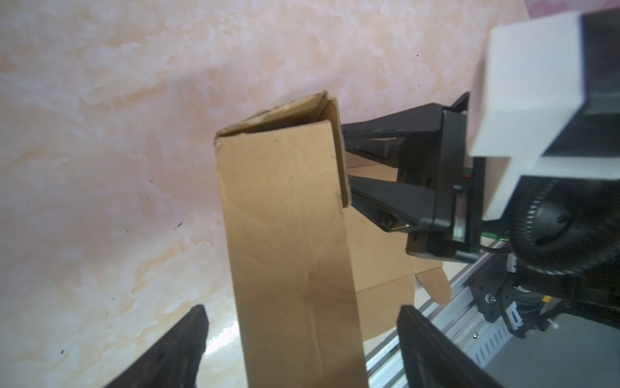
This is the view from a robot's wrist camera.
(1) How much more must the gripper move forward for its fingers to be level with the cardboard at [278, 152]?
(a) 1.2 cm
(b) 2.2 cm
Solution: (b) 2.2 cm
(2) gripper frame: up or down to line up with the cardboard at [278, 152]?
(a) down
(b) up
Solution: (b) up
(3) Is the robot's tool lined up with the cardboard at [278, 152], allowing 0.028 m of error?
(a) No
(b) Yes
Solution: (a) No
